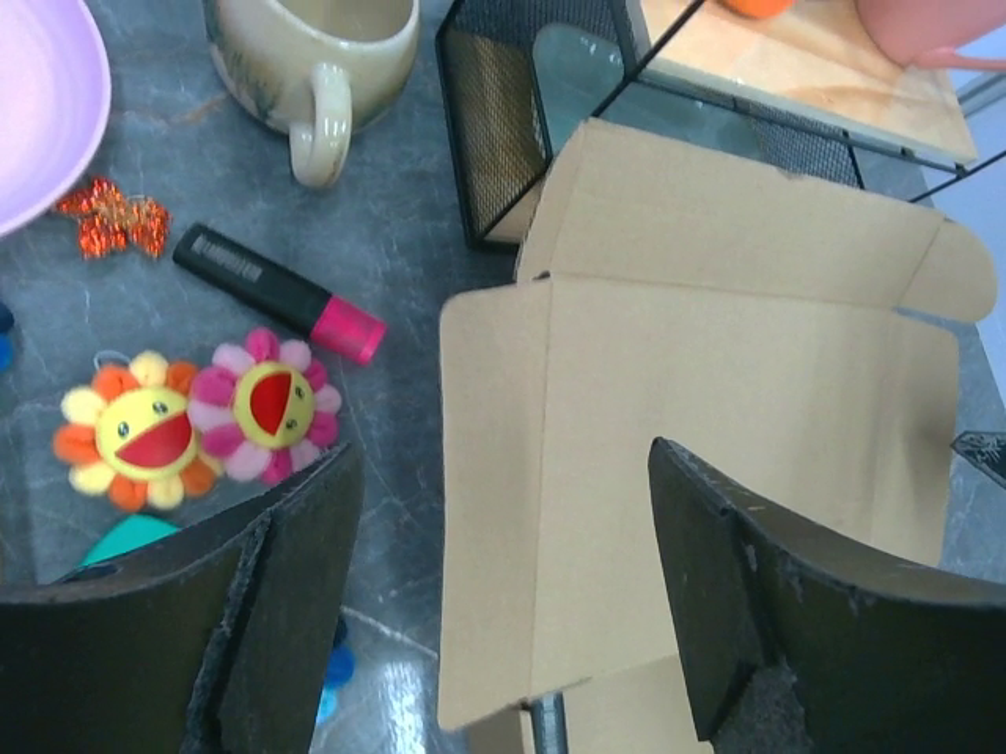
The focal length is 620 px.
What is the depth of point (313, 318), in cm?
30.8
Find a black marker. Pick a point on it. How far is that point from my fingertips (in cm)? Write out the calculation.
Where the fingertips would meet: at (504, 456), depth ~ 14.9 cm
Black marker: at (280, 292), depth ~ 30.4 cm
Forward = object depth - fingertip depth = 30.4 - 14.9 = 15.5 cm
Right of the fingertips ~ -11.3 cm
Down from the fingertips ~ -6.1 cm
Distance = sqrt(forward**2 + right**2 + down**2) = sqrt(15.5**2 + (-11.3)**2 + (-6.1)**2) = 20.1 cm
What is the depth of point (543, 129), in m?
0.314
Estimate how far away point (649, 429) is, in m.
0.284
